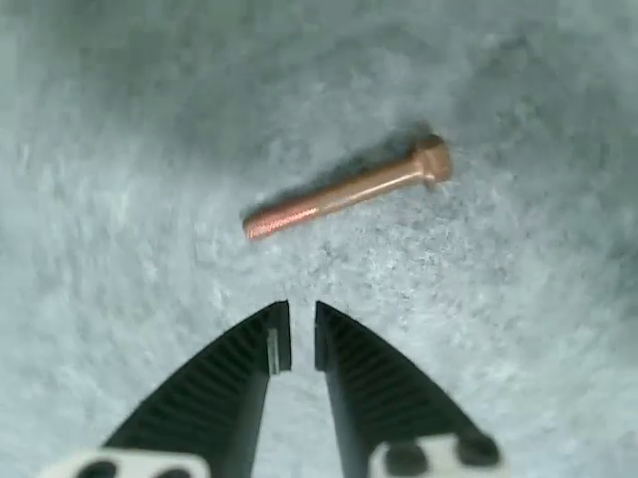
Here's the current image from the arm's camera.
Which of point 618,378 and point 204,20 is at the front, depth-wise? Point 204,20.
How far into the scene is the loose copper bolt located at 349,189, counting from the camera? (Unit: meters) 0.164m.
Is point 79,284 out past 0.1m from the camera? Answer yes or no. Yes.
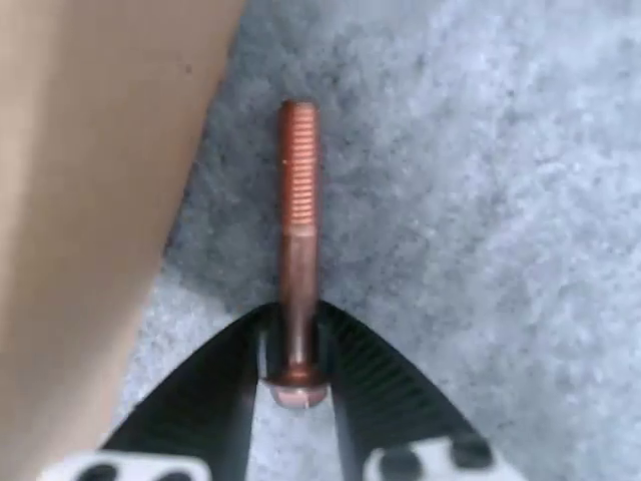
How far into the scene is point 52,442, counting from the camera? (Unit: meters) 0.095m.
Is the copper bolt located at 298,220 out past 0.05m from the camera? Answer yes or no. Yes.
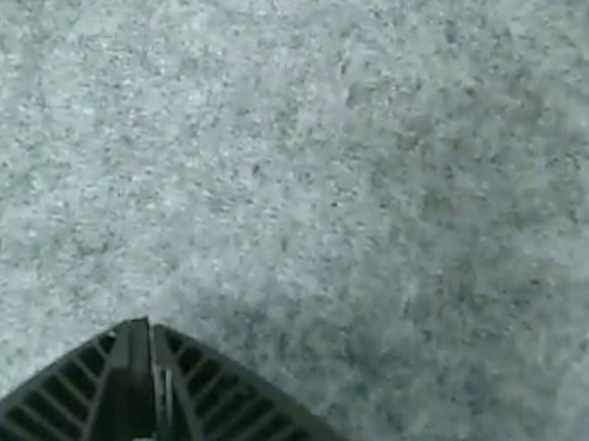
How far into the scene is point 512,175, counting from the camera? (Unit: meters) 0.180m.
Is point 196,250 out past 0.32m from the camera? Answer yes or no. No.
